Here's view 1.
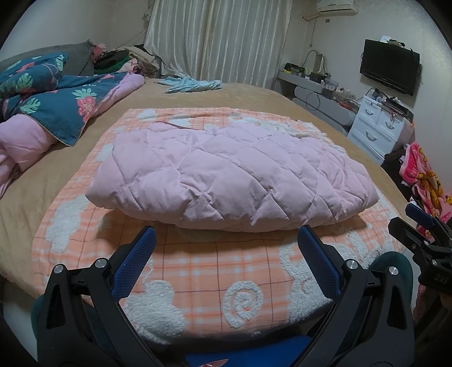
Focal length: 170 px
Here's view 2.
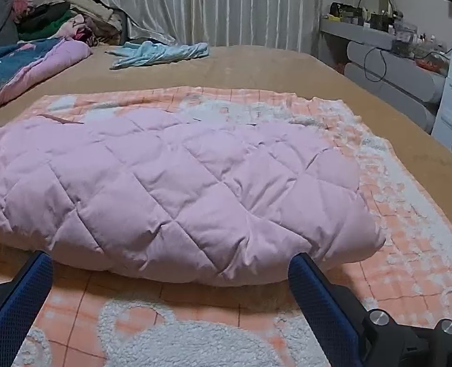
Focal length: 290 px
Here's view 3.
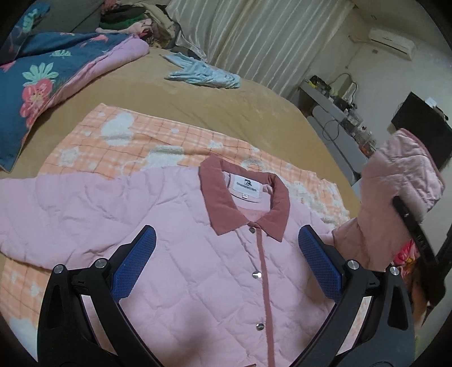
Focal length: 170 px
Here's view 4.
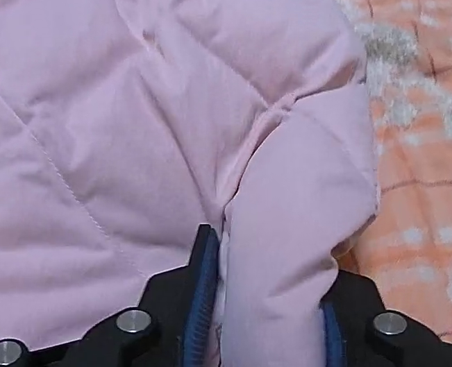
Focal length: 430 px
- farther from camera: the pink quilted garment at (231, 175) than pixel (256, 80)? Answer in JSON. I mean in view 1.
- {"answer": false}
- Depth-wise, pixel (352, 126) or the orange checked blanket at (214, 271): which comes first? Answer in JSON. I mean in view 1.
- {"answer": "orange checked blanket at (214, 271)"}
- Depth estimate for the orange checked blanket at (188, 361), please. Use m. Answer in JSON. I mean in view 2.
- {"answer_m": 0.2}
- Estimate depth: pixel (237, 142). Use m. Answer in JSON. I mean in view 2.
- {"answer_m": 0.4}
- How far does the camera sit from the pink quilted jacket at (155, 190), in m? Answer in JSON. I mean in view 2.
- {"answer_m": 0.3}
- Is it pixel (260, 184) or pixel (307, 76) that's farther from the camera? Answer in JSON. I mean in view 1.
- {"answer": "pixel (307, 76)"}
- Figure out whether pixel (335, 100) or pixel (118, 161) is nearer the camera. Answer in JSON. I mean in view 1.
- {"answer": "pixel (118, 161)"}
